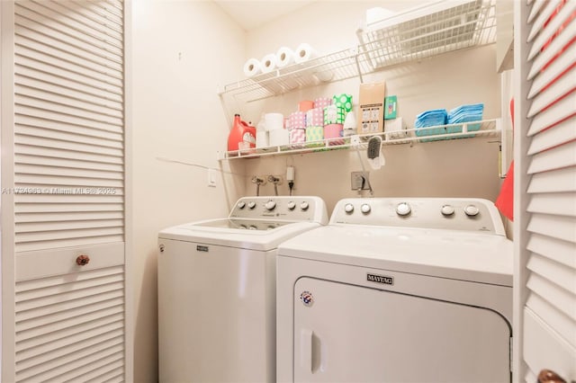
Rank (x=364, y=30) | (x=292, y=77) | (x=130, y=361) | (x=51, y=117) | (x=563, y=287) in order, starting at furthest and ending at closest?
(x=292, y=77) > (x=364, y=30) > (x=130, y=361) > (x=51, y=117) > (x=563, y=287)

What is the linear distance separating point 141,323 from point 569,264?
1782mm

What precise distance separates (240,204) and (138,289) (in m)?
0.82

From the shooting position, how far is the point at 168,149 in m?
1.62

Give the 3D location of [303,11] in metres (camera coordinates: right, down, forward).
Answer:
(0.13, -1.45, 2.05)

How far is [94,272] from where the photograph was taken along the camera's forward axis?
0.98m

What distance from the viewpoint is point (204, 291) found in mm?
1238

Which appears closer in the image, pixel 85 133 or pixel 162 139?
pixel 85 133

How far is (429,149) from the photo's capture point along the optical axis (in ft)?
5.38

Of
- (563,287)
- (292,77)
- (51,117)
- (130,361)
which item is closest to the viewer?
(563,287)

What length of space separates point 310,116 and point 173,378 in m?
1.77

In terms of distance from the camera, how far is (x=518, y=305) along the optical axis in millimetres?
492

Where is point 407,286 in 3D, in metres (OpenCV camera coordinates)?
(0.37, 0.30, 0.80)

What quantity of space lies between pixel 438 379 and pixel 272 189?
1.66m

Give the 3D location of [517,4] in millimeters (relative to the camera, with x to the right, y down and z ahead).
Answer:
(441, -360, 492)

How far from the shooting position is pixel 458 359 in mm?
734

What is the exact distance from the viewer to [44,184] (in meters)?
0.86

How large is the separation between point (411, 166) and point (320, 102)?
77cm

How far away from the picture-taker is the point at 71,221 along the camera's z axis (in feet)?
3.03

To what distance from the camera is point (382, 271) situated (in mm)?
828

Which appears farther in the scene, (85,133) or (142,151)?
(142,151)

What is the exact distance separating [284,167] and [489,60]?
148 centimetres

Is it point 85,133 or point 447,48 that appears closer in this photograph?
point 85,133
